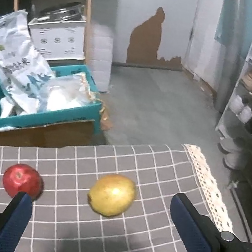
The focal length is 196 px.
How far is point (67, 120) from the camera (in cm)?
57.8
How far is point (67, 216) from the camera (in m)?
0.332
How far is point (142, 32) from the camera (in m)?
1.431
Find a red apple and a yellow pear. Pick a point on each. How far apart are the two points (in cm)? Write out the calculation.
Red apple: at (22, 180), depth ~ 30.6 cm
Yellow pear: at (112, 195), depth ~ 30.1 cm
Difference in the image plane ~ 15.2 cm
Depth difference = 30.6 - 30.1 = 0.5 cm
Straight-line distance = sqrt(difference in the image plane**2 + depth difference**2) = sqrt(15.2**2 + 0.5**2) = 15.2 cm
